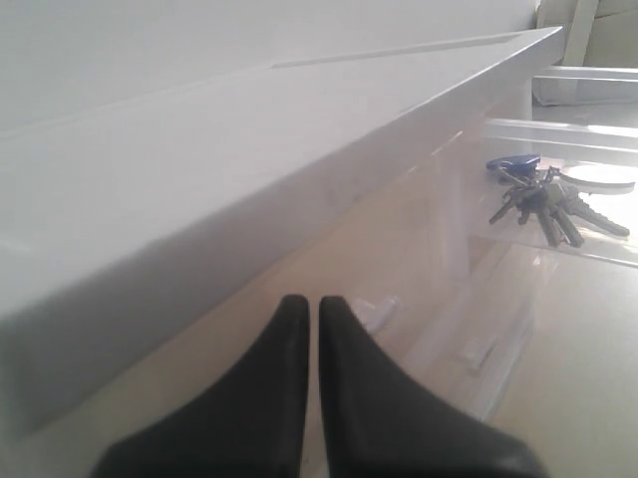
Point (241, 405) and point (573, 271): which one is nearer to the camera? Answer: Point (241, 405)
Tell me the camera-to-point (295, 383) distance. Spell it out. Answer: Eight centimetres
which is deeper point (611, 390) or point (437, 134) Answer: Point (611, 390)
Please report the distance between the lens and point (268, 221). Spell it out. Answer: Eleven centimetres
